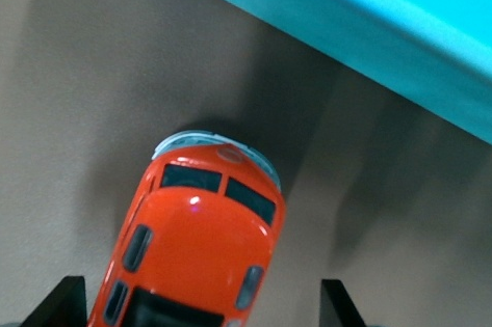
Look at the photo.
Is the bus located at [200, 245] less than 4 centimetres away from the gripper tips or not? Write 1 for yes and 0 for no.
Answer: 0
